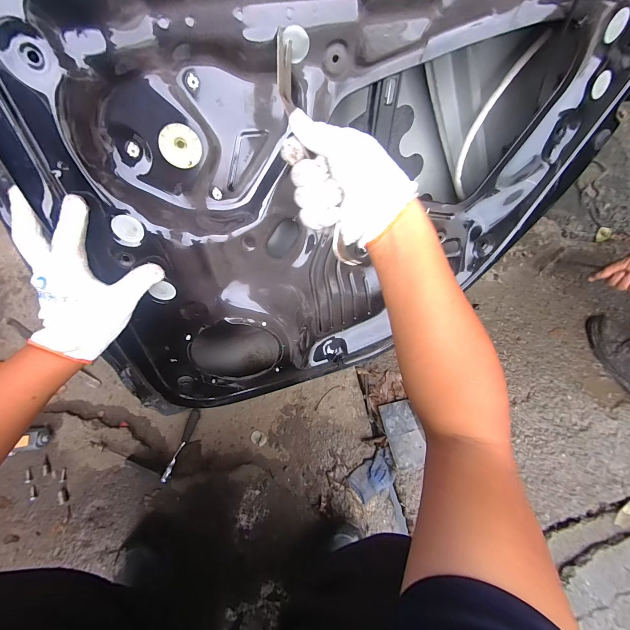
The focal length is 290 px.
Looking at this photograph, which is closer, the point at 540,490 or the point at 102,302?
the point at 102,302

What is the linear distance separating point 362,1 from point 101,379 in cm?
79.7

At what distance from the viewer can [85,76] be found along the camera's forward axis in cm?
24.4

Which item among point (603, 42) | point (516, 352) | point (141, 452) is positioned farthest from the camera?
point (516, 352)

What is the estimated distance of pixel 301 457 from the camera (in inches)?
25.33

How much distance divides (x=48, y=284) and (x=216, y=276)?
0.168 m

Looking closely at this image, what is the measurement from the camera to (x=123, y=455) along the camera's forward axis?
1.998 feet

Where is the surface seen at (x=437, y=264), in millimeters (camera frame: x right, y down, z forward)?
(115, -48, 270)

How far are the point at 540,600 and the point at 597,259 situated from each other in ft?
3.021

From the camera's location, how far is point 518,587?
0.186 meters

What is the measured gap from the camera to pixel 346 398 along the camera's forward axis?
682 mm

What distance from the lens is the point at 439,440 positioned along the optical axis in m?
0.284

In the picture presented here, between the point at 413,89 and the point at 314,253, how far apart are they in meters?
0.291

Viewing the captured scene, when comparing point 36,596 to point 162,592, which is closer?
point 36,596

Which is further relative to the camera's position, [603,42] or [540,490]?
[540,490]

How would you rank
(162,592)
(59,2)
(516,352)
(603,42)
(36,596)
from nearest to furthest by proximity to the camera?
(59,2), (36,596), (603,42), (162,592), (516,352)

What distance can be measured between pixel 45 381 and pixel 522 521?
17.96 inches

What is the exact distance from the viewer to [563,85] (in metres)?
0.390

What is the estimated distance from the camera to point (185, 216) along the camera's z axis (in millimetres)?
336

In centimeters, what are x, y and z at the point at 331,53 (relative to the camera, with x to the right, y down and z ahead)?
(1.7, -27.3, 30.0)

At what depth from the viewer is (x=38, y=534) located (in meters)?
0.559

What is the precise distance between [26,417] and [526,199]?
0.741 metres

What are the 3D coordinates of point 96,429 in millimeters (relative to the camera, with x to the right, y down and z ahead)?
(-471, 247, 620)
